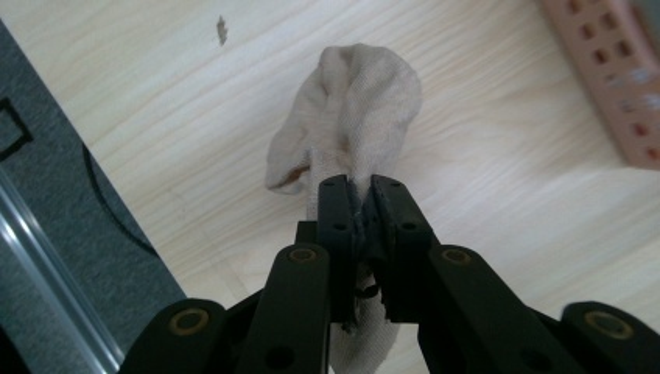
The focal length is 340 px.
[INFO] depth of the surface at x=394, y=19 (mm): 199
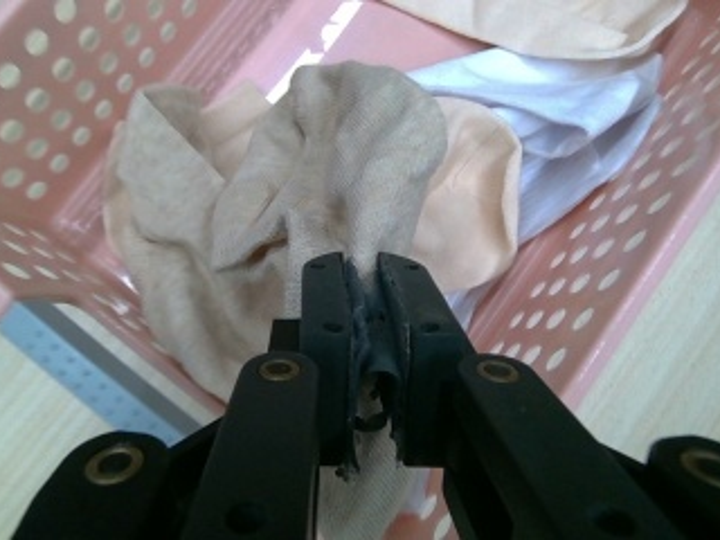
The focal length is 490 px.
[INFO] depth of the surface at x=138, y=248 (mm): 181
